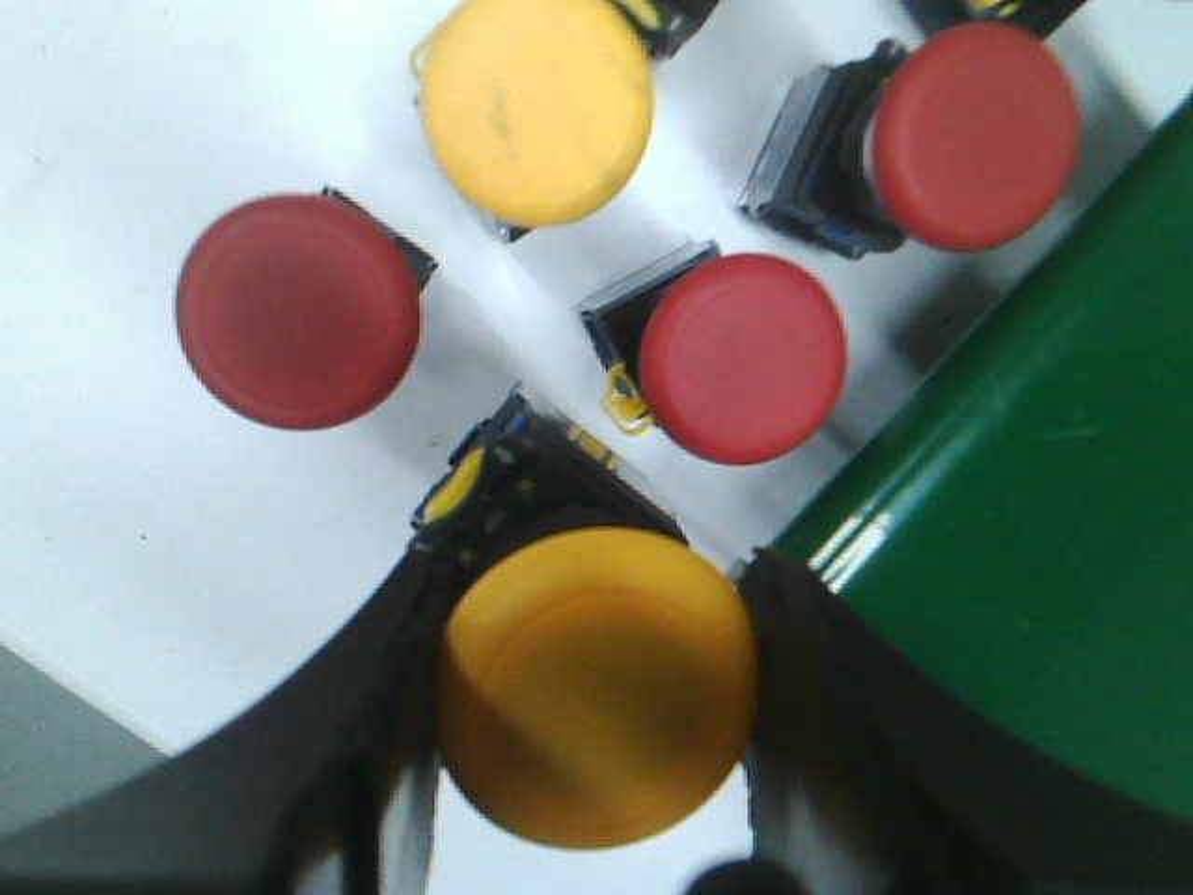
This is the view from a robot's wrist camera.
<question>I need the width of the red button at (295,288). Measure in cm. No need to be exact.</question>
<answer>4 cm or so.</answer>
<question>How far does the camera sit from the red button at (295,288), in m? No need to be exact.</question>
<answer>The depth is 0.15 m.</answer>
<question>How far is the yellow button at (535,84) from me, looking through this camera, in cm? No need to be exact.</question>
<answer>Roughly 15 cm from the viewpoint.</answer>
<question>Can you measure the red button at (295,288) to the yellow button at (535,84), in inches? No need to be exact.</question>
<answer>Straight line: 2 in.</answer>
